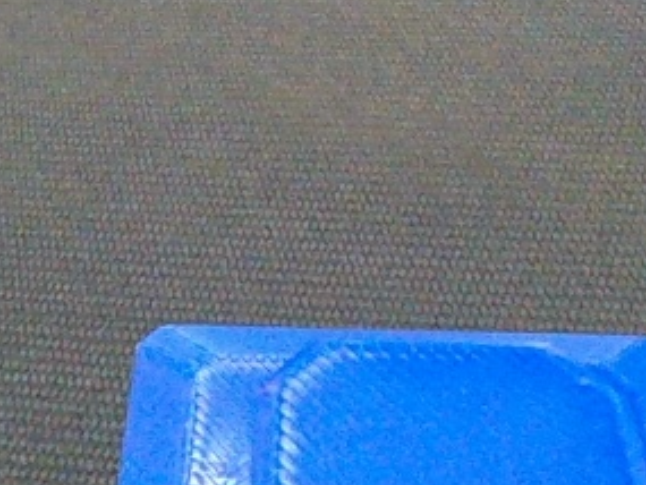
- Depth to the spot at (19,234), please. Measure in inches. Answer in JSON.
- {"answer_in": 6.9}
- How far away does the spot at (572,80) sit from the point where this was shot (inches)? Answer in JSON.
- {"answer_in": 8.1}
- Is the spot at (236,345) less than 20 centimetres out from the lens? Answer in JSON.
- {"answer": true}
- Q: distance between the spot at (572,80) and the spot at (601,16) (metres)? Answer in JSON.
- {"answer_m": 0.025}
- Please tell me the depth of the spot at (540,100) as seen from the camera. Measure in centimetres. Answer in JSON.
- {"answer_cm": 20.0}
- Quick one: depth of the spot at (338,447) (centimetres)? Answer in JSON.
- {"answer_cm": 6.8}
